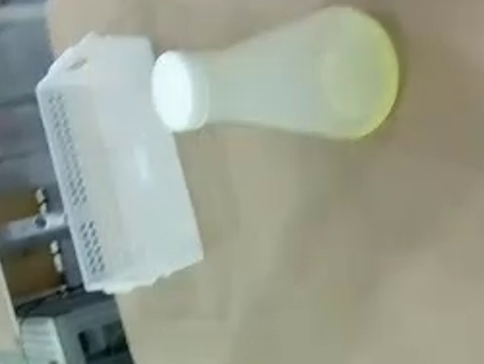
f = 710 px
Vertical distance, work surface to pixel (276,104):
4.4 inches.
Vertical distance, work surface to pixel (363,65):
1.5 inches.
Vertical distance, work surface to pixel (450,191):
0.0 inches.
